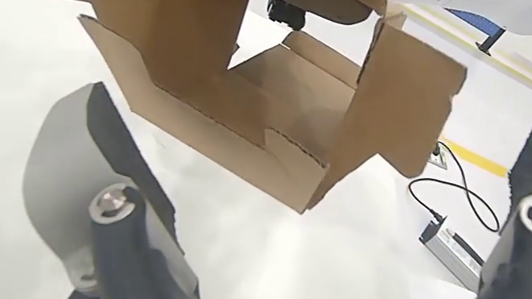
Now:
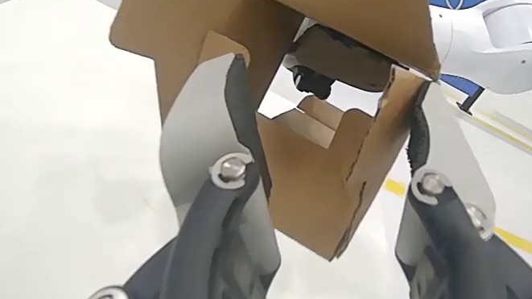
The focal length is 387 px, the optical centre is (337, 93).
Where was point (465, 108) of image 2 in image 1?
[484, 49]
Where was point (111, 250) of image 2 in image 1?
hidden
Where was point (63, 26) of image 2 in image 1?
out of view
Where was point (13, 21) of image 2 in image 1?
out of view
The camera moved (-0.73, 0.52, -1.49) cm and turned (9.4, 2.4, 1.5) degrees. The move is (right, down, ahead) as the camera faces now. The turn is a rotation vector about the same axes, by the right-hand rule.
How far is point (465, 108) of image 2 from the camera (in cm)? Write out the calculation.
In image 1: (484, 49)
Lens distortion: small
Corrected for the turn = (484, 49) rotated by (-9.4, -2.4, -1.5) degrees = (465, 109)
Parallax in y = 109 - 108 = 1 px, too small to triangulate
Depth ≈ 352.2 cm
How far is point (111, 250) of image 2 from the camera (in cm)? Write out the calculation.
In image 1: hidden, so can't triangulate
Depth ≈ 31.9 cm
